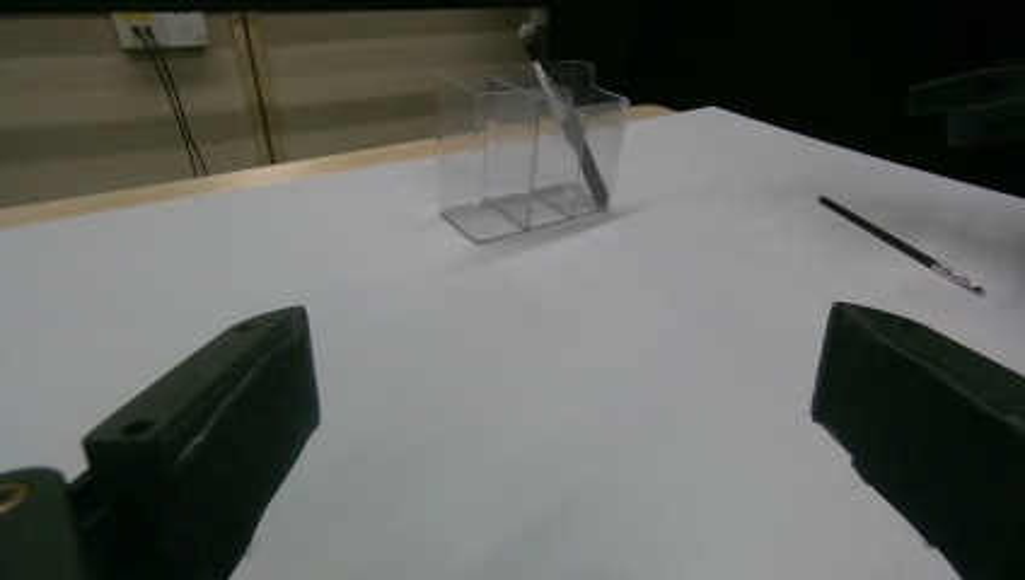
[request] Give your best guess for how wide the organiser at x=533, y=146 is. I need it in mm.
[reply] 133 mm.
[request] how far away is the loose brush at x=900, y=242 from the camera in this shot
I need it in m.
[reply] 0.396 m.
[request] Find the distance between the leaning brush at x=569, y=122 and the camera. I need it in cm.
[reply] 34.6 cm.
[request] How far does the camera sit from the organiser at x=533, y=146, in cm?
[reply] 33.9 cm.
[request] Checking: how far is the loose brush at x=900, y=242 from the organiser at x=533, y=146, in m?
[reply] 0.294 m.
